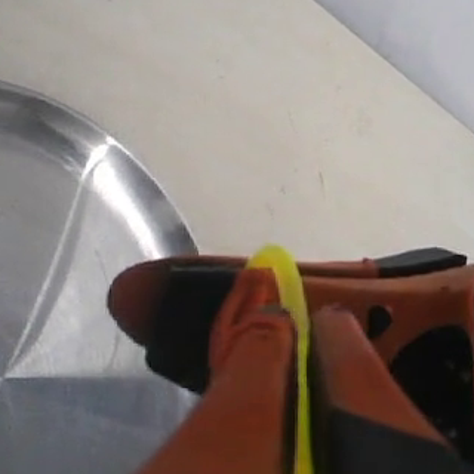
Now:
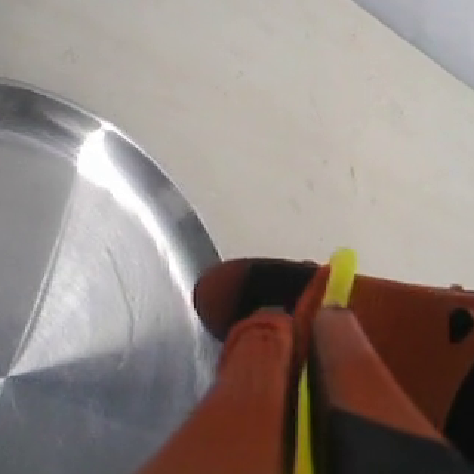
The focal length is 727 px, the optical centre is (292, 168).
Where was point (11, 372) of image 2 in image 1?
[7, 373]
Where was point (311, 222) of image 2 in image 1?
[284, 226]
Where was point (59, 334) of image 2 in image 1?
[56, 337]
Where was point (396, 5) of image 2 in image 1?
[363, 13]
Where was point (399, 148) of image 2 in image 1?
[363, 154]
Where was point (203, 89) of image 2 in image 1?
[186, 94]
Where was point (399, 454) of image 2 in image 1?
on the gripper
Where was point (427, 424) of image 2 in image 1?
on the gripper
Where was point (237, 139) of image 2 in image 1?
[217, 144]
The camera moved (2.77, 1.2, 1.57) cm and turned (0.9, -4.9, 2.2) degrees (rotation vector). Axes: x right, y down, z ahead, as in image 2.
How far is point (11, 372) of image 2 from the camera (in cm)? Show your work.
In image 1: (7, 373)
Lens distortion: small
With the camera's turn undone = (7, 373) rotated by (-0.9, 4.9, -2.2) degrees = (83, 389)
Disparity in x = 83 - 11 = 72 px
Pixels from centre = 83 - 292 = -209 px
Depth = (focal length * move right - pixels from centre * move ahead) / disparity = (727 * 2.77 - (-209) * 1.57) / 72 = (2013.79 - (-328.13)) / 72 = 2341.92 / 72 = 32.5 cm
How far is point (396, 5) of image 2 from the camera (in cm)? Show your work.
In image 1: (363, 13)
Lens distortion: small
With the camera's turn undone = (363, 13) rotated by (-0.9, 4.9, -2.2) degrees = (420, 19)
Disparity in x = 420 - 396 = 24 px
Pixels from centre = 420 - 292 = 128 px
Depth = (focal length * move right - pixels from centre * move ahead) / disparity = (727 * 2.77 - 128 * 1.57) / 24 = (2013.79 - 200.96) / 24 = 1812.83 / 24 = 75.5 cm
